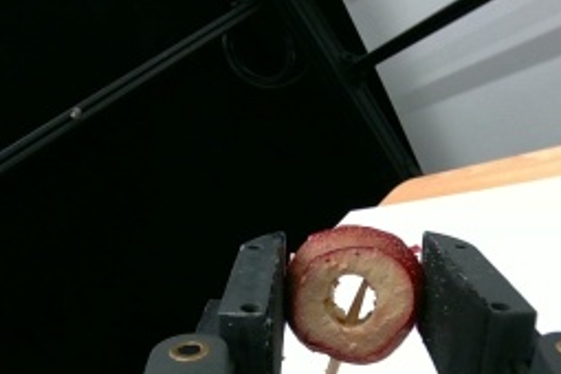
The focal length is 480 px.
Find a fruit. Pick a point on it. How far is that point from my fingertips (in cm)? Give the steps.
Where the fingertips would meet: pixel (349, 271), depth ≈ 11.2 cm
Fruit: pixel (348, 249), depth ≈ 9.5 cm
Ahead = object depth - fingertip depth = 9.5 - 11.2 = -1.7 cm
Right of the fingertips ≈ -0.1 cm
Down from the fingertips ≈ -0.5 cm
Total distance = √(ahead² + right² + down²) = √((-1.7)² + (-0.1)² + (-0.5)²) = 1.8 cm
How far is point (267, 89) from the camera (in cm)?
153.1
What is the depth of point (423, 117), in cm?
191.9
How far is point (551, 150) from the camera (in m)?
0.491
